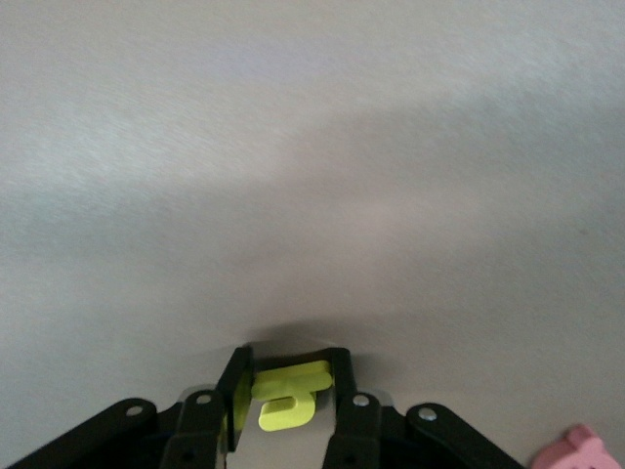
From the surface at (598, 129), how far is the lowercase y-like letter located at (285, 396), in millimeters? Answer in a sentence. The surface at (598, 129) and the lowercase y-like letter located at (285, 396) are 149 mm apart.
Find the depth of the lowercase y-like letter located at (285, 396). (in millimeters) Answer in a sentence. Relative to the camera, the lowercase y-like letter located at (285, 396) sits at a depth of 147 mm.
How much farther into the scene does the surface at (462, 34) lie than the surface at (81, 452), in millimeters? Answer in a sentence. The depth of the surface at (462, 34) exceeds that of the surface at (81, 452) by 35 mm.
